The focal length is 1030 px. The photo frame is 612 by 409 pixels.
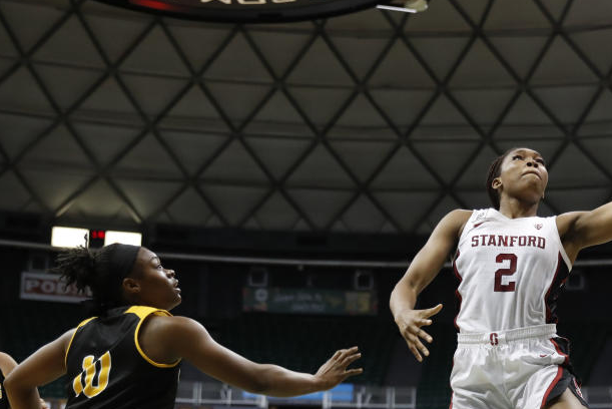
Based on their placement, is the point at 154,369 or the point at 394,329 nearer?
the point at 154,369

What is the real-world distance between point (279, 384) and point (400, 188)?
29138 millimetres

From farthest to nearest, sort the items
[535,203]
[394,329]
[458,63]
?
1. [394,329]
2. [458,63]
3. [535,203]

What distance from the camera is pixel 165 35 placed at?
94.7 feet

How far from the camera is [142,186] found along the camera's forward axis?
32910mm

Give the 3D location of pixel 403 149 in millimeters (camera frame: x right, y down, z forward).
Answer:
(3019, -1695, 31857)

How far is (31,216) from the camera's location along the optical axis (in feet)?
110

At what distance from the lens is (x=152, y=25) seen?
94.1 feet

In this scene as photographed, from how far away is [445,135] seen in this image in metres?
31.4

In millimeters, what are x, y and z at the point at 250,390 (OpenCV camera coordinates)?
(-233, 787, 4345)

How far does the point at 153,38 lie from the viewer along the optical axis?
28868mm

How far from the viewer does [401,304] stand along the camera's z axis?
16.6ft

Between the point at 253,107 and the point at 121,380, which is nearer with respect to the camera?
the point at 121,380

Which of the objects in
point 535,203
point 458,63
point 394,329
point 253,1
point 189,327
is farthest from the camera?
point 394,329

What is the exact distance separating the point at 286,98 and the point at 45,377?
85.7ft

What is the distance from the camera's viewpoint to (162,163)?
106ft

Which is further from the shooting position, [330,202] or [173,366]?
[330,202]

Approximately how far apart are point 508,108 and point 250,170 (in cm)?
833

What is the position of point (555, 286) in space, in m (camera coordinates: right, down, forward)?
(1.26, 0.41, 5.19)

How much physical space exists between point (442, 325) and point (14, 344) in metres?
14.4

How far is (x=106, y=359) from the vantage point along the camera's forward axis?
4.29 meters

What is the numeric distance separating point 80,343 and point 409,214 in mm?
29937

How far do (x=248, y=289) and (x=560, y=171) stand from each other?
37.7 feet
